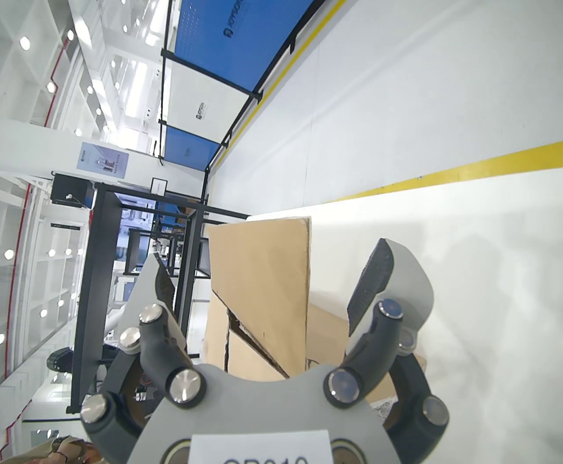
How far into the scene is point (344, 291), counting from the camera? Measure in cm.
32.2cm
How do point (324, 271) and point (423, 19) compare, which is closer to the camera?
point (324, 271)
does point (412, 17) sit further than 50cm away from the lens
yes
What's the depth to point (506, 228)? Measure in cm.
16.9cm
how far is point (324, 271) from point (344, 291) in real life
Measure in cm.
5.5cm
